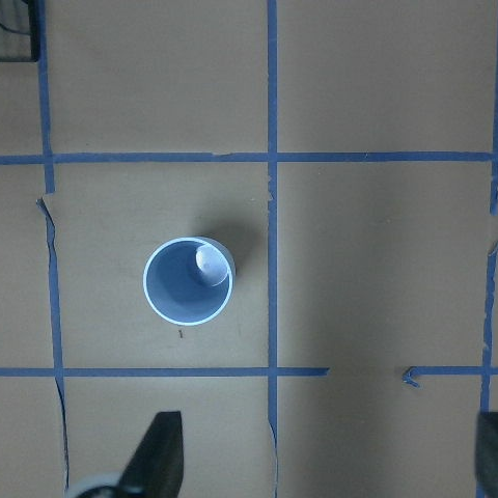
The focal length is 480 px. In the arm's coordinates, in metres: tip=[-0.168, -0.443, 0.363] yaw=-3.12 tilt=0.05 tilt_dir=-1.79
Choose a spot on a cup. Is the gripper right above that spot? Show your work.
Cup: at (189, 272)
Where the gripper would land: (298, 282)
Gap right in the picture ≈ -0.120 m
Gap up in the picture ≈ 0.014 m
Picture right, in the arm's axes = (cos(yaw), sin(yaw)) = (cos(-3.12), sin(-3.12)) = (-1.000, -0.022)
Picture up, in the arm's axes = (-sin(yaw), cos(yaw)) = (0.022, -1.000)
Move = gap right * picture right + gap up * picture up = -0.120 * (-1.000, -0.022) + 0.014 * (0.022, -1.000) = (0.120, -0.011) m
New position = tip + move = (-0.168, -0.443) + (0.120, -0.011) = (-0.048, -0.454) m
Distance to move = sqrt(0.120^2 + (-0.011)^2) = 0.121 m
Lined up (within 0.02 m)? 0.121 >= 0.02, so no
